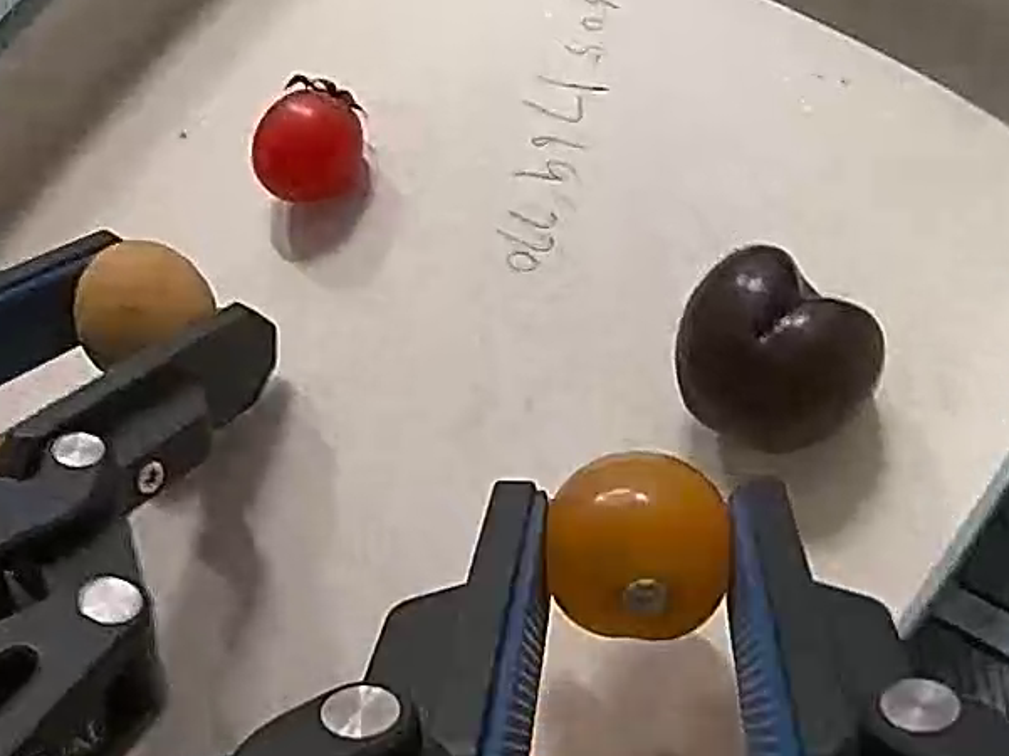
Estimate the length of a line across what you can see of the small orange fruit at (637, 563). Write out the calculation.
Actual size ≈ 2.2 cm
Opposite edges: (637, 452), (637, 637)
Size in pixels = 637 − 452 = 185 px
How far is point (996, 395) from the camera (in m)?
0.15
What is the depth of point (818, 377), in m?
0.13
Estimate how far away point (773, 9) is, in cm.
18.7
